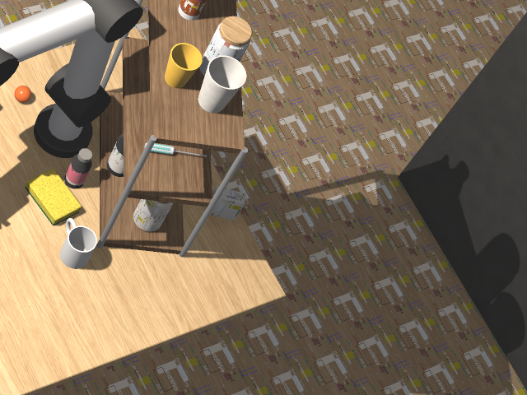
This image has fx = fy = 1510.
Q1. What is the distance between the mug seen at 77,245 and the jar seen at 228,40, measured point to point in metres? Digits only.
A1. 0.65

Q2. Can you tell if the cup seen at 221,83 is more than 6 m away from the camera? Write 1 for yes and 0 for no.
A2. 0

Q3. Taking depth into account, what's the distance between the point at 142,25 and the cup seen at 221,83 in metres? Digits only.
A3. 1.83

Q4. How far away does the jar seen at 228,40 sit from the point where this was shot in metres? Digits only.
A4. 3.02

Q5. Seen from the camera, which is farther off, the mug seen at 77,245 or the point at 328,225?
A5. point at 328,225

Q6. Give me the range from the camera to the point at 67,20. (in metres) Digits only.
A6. 3.03

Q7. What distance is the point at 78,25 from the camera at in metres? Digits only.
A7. 3.03

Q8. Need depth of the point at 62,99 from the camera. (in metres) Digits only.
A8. 3.33

